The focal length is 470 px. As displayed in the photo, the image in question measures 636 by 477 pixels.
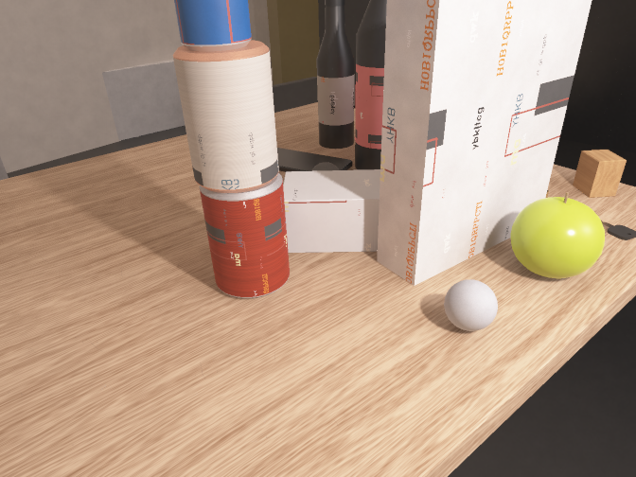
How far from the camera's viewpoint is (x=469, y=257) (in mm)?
498

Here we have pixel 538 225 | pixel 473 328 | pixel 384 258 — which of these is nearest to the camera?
pixel 473 328

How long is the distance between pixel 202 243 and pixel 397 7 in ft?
1.05

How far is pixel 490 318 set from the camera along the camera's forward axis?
38.3cm

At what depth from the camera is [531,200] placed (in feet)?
1.72

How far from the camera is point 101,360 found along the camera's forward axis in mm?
386

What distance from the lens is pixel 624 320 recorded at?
5.169 feet

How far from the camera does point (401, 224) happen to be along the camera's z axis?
445mm

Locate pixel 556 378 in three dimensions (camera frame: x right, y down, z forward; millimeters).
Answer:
(687, 403, 1373)

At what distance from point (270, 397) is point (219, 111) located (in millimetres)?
216

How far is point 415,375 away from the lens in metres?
0.36

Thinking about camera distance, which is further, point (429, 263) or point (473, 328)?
point (429, 263)

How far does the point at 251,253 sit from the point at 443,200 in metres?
0.18

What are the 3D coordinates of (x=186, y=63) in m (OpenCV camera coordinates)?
(-0.095, -0.127, 0.345)

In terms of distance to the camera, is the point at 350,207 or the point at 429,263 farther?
the point at 350,207

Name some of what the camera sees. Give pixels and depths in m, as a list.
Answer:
- key [620, 231]: 0.529 m
- bottle [335, 80]: 0.739 m
- can [248, 239]: 0.413 m
- ball [470, 305]: 0.379 m

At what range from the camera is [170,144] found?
84.2 cm

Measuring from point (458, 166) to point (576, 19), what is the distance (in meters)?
0.18
